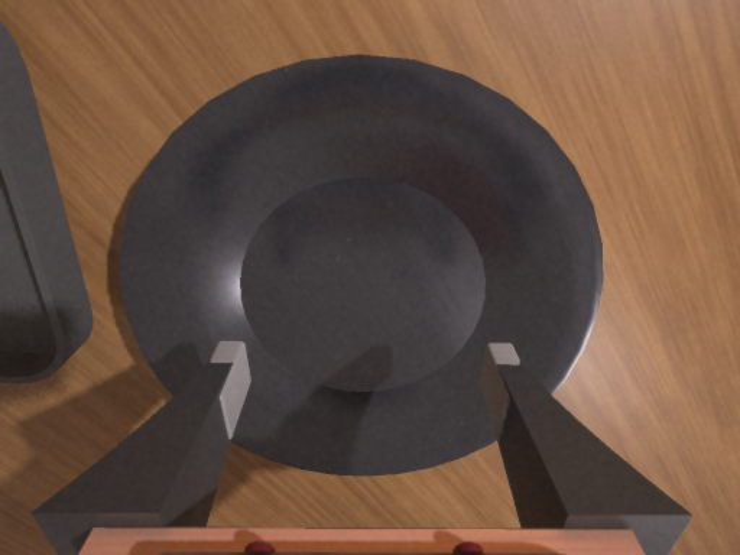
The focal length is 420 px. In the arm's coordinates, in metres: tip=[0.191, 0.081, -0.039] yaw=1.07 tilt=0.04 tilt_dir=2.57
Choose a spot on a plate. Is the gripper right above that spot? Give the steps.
Plate: pixel (362, 257)
Where the gripper would land: (365, 294)
Gap right in the image ≈ -0.001 m
Gap up in the image ≈ 0.015 m
Image right, in the arm's axes = (cos(yaw), sin(yaw)) = (cos(1.07), sin(1.07)) = (0.480, 0.877)
Image up, in the arm's axes = (-sin(yaw), cos(yaw)) = (-0.877, 0.480)
Move = gap right · image right + gap up · image up = -0.001 · (0.480, 0.877) + 0.015 · (-0.877, 0.480) = (-0.014, 0.006) m
New position = tip + move = (0.191, 0.081) + (-0.014, 0.006) = (0.177, 0.087) m
Length of the move = √((-0.014)² + 0.006²) = 0.015 m
Lined up (within 0.02 m)? 0.015 < 0.02, so yes
